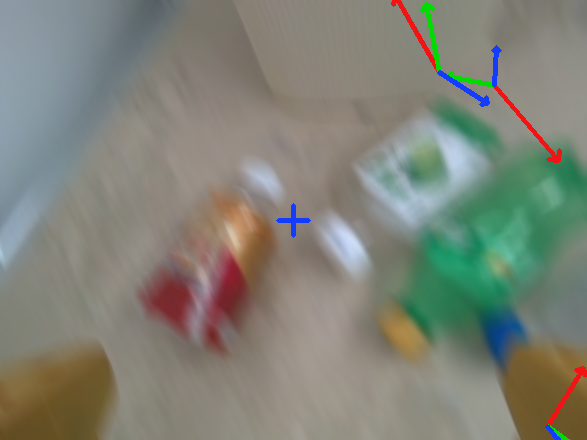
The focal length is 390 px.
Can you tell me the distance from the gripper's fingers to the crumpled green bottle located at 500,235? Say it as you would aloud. seventeen centimetres
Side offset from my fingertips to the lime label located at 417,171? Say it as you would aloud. eight centimetres right
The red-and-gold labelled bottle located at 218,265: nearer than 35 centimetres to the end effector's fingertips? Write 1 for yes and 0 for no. 1
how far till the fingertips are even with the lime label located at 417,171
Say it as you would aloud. eighteen centimetres
